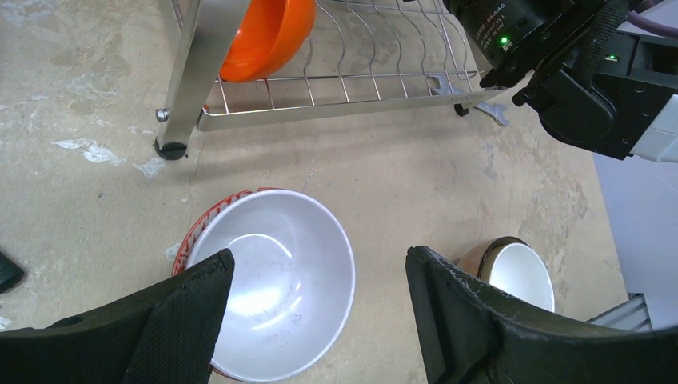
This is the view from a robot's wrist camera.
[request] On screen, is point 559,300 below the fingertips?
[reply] Yes.
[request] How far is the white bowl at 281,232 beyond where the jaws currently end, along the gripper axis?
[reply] 65 mm more.
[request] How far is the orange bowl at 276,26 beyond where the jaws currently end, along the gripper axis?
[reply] 150 mm more.
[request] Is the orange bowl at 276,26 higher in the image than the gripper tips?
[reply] Yes.
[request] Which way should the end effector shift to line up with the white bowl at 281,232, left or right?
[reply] I'm going with left.
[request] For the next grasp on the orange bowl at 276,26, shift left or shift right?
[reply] Left.
